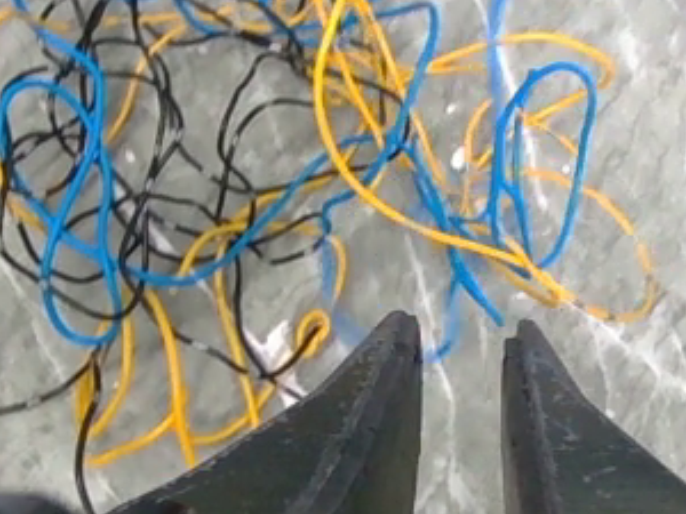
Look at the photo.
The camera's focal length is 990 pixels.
Judging by eye, the spot at pixel [83, 156] is 26.5 cm from the camera.
Judging by eye, the spot at pixel [479, 12] is 31.1 cm from the camera.
Judging by eye, the spot at pixel [424, 21] is 30.3 cm from the camera.
